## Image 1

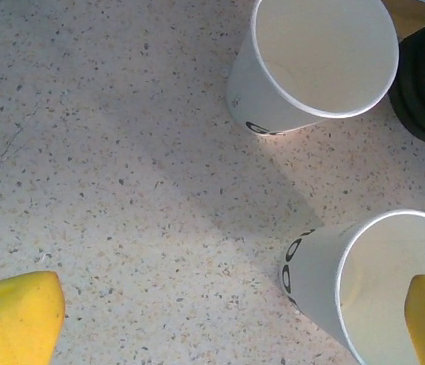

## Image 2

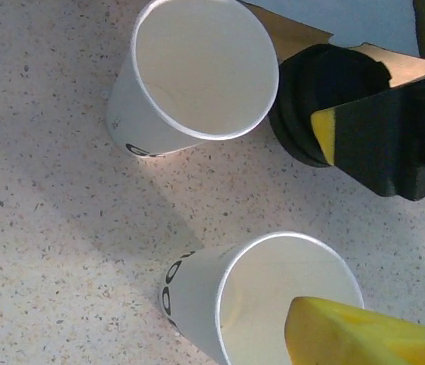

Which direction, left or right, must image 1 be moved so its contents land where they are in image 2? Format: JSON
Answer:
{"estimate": "left"}
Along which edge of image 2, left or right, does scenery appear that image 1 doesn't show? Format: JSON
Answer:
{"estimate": "right"}
